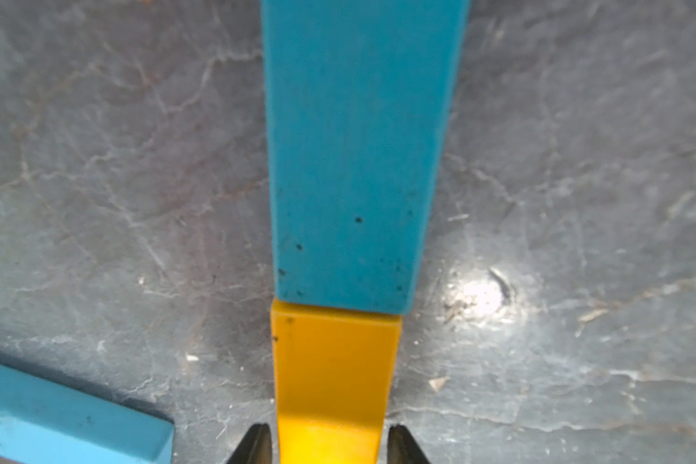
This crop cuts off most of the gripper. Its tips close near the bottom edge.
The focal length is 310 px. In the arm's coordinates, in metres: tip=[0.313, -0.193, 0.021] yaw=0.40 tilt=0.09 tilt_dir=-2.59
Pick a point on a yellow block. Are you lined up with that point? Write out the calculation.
Yellow block: pixel (335, 347)
Where the gripper would land: (326, 443)
Error right in the image ≈ 0.003 m
Error up in the image ≈ 0.041 m
Image right, in the arm's axes = (cos(yaw), sin(yaw)) = (cos(0.40), sin(0.40)) = (0.921, 0.389)
Image up, in the arm's axes = (-sin(yaw), cos(yaw)) = (-0.389, 0.921)
Move = error right × image right + error up × image up = 0.003 × (0.921, 0.389) + 0.041 × (-0.389, 0.921) = (-0.013, 0.039) m
Target = tip + move = (0.313, -0.193) + (-0.013, 0.039) = (0.300, -0.154) m
Distance to move = √((-0.013)² + 0.039²) = 0.041 m
Lined up (within 0.02 m)? 0.041 ≥ 0.02, so no
